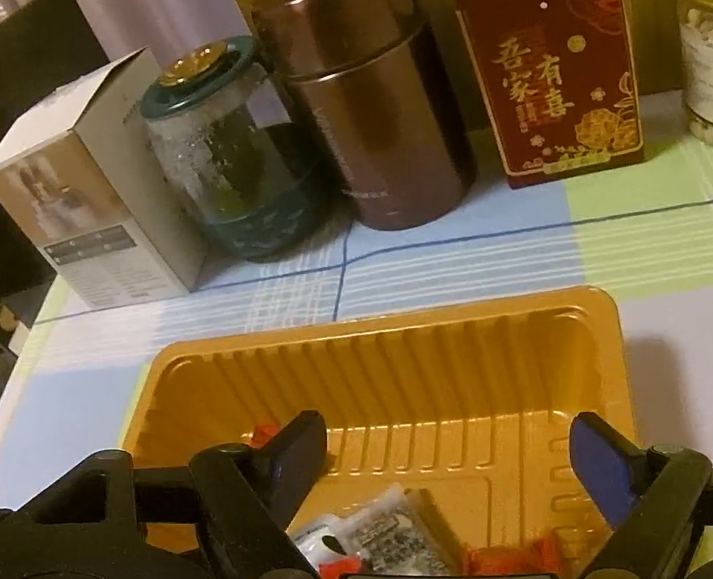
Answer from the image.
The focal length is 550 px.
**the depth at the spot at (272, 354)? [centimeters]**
30.5 centimeters

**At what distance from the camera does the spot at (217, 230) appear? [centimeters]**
43.4 centimeters

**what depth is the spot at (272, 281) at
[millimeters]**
443 millimeters

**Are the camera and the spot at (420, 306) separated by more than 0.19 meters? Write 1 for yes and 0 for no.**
1

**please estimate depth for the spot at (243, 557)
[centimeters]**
6.5 centimeters

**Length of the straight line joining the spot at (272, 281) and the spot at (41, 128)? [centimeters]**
23.4 centimeters

